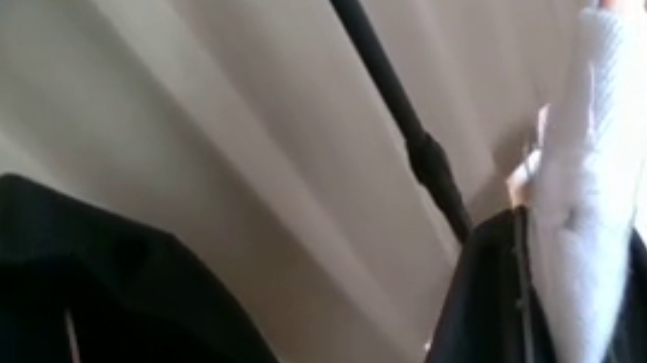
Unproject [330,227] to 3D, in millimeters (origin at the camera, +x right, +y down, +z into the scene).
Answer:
(13, 60, 1038)

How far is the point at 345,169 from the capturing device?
40.45 inches

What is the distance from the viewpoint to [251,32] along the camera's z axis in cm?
85.5

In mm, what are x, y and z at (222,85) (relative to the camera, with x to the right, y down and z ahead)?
(-96, -96, 851)

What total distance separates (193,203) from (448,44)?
0.47 metres

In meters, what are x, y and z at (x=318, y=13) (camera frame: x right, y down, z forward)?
(0.001, -0.186, 0.915)

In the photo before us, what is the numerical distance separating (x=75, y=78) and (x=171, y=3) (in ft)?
0.37

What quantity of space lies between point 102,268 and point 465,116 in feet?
2.64

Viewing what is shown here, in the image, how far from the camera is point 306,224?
99.9 centimetres

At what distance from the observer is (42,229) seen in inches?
19.55

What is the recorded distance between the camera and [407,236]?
3.851 ft

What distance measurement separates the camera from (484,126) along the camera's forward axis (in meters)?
1.27

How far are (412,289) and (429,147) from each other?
573 mm

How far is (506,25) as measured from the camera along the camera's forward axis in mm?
1258

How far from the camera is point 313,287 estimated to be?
3.411 feet

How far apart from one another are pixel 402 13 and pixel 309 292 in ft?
1.24

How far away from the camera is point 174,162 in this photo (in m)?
0.83

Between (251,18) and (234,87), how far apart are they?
0.07 meters
